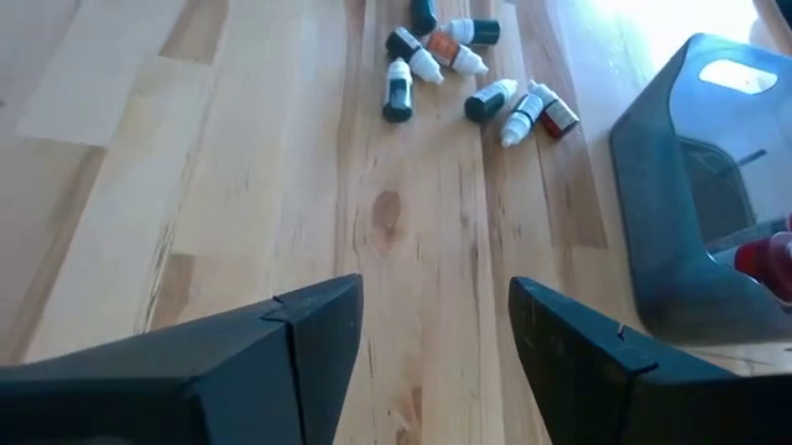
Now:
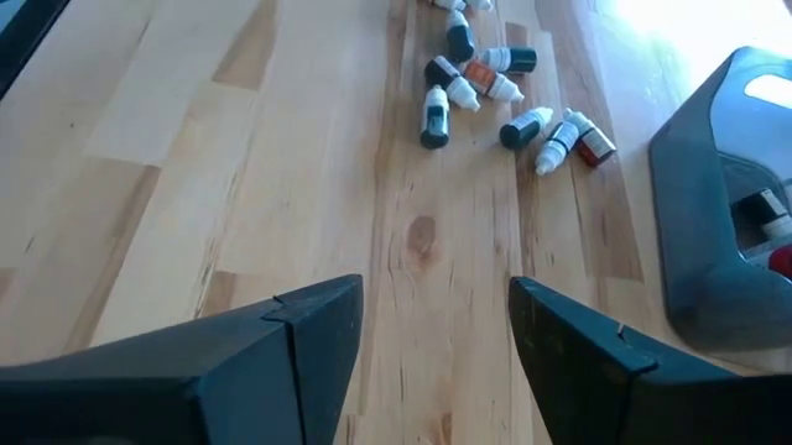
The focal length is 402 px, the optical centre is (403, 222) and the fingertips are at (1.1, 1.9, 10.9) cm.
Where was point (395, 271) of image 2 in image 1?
[360, 247]
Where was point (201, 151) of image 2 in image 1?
[150, 129]
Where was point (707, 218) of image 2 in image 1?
[671, 207]
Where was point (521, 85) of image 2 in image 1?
[485, 58]
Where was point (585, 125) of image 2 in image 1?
[549, 97]
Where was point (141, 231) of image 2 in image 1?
[87, 215]
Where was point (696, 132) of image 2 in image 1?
[656, 119]
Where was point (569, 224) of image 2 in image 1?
[535, 195]
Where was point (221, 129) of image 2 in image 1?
[172, 106]
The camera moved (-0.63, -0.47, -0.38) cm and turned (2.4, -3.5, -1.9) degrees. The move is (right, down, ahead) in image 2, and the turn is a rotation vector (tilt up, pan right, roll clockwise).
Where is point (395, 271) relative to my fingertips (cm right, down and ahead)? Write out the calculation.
Match in image 1: (360, 247)
Lens distortion: small
Without the rotation = (360, 247) rotated by (-2.4, 3.5, 1.9) degrees = (384, 263)
Disparity in x = 384 - 395 = -11 px
Pixels from centre = 384 - 403 = -19 px
Depth = (focal length * move right - pixels from centre * move ahead) / disparity = (402 * (-0.63) - (-19) * (-0.38)) / (-11) = (-253.26 - 7.22) / (-11) = -260.48 / (-11) = 23.7 cm
Right of the camera = (x - centre x) * depth / focal length = (395 - 403) * 23.7 / 402 = -0.5 cm
Down from the camera = (y - centre y) * depth / focal length = (271 - 222) * 23.7 / 402 = 2.9 cm
From the fingertips = (right, down, depth) - fingertips = (-0.5, 2.9, 23.7) - (1.1, 1.9, 10.9) = (-1.6, 1.0, 12.8) cm
Is that point where the fingertips would close? no
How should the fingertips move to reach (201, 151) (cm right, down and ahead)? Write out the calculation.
Match in image 1: (150, 129)
Lens distortion: small, but there's too little parallax to triangulate reliably
Depth: about 23.8 cm
Right of the camera: about -12.1 cm
Down from the camera: about -4.3 cm
From the fingertips = (right, down, depth) - fingertips = (-12.1, -4.3, 23.8) - (1.1, 1.9, 10.9) = (-13.2, -6.2, 12.9) cm
Is that point where the fingertips would close? no
